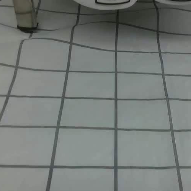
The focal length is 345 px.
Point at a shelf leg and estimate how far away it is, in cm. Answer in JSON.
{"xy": [24, 7], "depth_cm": 36.5}
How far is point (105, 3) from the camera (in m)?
0.32
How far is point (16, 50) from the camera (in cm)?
35.2
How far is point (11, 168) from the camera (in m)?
0.26
